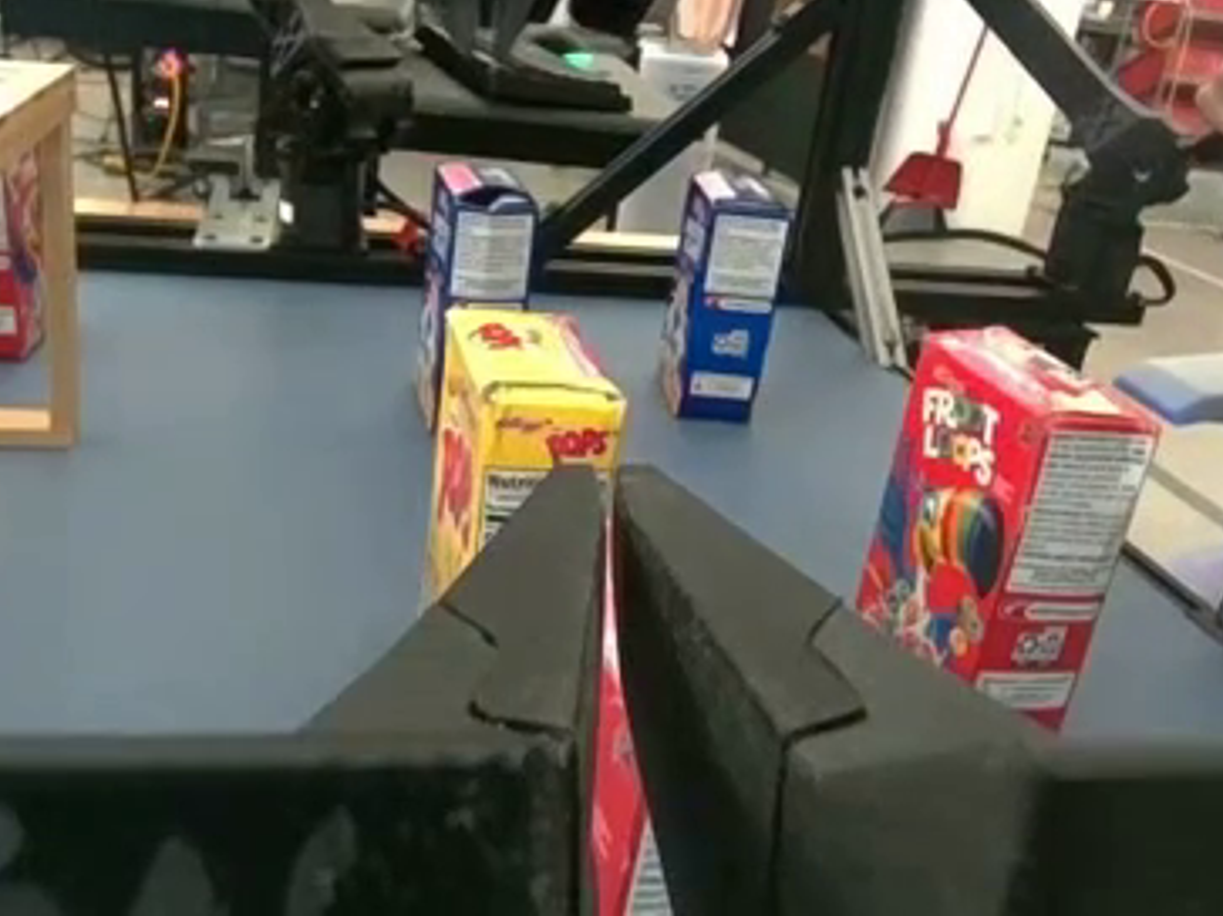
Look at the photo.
How wide does the blue cereal box at 719,321 measure? (in inches)
around 2 in
Give me the longest visible dimension of the blue cereal box at 719,321. (in inches)
around 5 in
Estimate the camera's range to the yellow box at 534,409. (in inches)
around 12 in
